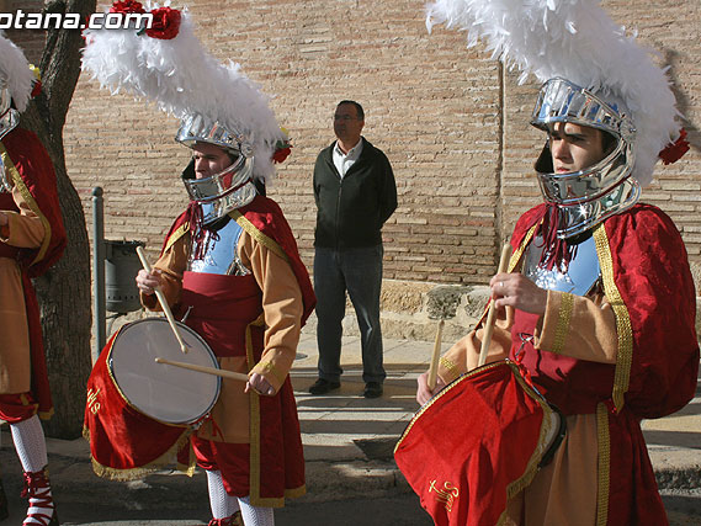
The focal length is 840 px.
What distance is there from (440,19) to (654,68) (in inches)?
26.5

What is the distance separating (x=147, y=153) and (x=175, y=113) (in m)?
6.12

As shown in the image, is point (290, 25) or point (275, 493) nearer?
point (275, 493)

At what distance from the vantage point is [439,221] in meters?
7.99

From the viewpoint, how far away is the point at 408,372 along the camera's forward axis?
683 cm

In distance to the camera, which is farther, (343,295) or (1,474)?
(343,295)

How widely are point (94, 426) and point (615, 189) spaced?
2.07 metres

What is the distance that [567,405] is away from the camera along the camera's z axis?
242 cm

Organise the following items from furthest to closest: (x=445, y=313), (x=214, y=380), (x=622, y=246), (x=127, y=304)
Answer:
(x=445, y=313) > (x=127, y=304) > (x=214, y=380) > (x=622, y=246)

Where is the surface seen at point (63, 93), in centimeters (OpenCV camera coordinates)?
(-178, -105, 525)

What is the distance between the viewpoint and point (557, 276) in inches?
98.2

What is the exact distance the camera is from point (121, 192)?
950 cm

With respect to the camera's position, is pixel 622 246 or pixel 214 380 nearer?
pixel 622 246

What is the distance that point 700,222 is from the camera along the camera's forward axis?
7037 mm

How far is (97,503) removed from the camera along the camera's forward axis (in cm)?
448

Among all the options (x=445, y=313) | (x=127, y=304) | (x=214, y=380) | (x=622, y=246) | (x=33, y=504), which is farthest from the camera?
(x=445, y=313)

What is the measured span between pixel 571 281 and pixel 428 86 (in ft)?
18.7

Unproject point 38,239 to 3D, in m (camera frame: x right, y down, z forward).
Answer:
(-1.41, -0.11, 3.83)

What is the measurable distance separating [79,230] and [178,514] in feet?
5.94

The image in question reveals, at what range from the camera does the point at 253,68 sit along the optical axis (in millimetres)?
8682

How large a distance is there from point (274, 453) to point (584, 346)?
53.7 inches

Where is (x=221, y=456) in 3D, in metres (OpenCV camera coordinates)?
(-0.48, 0.72, 3.16)

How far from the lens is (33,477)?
3900 millimetres
